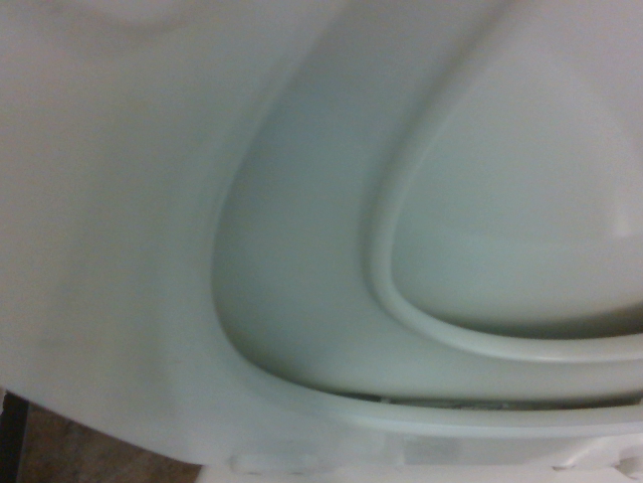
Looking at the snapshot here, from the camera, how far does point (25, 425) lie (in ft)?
1.96

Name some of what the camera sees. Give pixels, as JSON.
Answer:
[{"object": "toilet", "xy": [301, 302]}]

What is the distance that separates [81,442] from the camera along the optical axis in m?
0.61

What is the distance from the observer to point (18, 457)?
0.57m

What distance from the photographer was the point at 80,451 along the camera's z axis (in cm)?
61.3
